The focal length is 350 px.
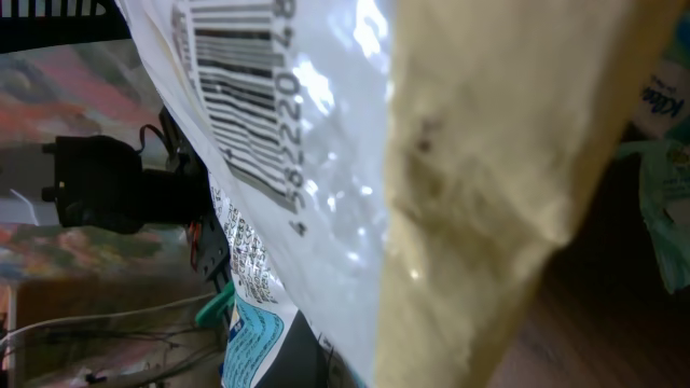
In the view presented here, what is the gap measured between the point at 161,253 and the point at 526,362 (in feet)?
5.103

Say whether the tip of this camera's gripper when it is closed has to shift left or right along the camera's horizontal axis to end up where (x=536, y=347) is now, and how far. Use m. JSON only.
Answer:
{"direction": "right", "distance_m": 0.118}

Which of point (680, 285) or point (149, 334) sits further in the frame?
point (149, 334)

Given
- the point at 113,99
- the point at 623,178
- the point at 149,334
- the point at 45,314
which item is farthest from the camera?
the point at 149,334

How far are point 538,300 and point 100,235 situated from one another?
145.5 cm

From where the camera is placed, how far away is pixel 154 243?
141.9cm

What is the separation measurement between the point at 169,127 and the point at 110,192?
200 mm

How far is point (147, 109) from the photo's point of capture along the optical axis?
0.935 m

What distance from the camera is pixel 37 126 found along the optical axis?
2.759ft

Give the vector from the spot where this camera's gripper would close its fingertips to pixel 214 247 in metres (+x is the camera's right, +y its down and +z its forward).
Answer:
(-0.147, 0.028, 0.307)

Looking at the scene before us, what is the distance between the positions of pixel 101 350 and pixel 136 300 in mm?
336

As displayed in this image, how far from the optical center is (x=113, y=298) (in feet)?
5.025

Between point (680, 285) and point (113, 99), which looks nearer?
point (680, 285)

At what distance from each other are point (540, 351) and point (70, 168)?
1.357ft

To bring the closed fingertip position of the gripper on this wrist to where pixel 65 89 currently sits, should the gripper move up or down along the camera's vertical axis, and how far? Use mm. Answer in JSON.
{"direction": "up", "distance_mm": 277}

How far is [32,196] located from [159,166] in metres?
0.193

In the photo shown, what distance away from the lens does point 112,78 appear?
84.4 centimetres

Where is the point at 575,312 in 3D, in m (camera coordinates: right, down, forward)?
(0.134, 0.069, 0.199)

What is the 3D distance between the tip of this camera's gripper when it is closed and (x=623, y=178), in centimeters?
18.9

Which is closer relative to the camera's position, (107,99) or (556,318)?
(556,318)

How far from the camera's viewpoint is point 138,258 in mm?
1436

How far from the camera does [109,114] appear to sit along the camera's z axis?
0.904m

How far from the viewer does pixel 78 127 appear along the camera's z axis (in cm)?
89.2

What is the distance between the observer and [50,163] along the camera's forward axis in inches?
12.79

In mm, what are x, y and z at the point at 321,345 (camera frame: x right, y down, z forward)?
(-4, 30, 68)

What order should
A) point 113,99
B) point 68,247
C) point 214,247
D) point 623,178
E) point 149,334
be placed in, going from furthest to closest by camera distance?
point 149,334 > point 68,247 > point 113,99 > point 214,247 > point 623,178

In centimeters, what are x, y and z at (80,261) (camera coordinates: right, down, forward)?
(-98.6, 26.0, 130.6)
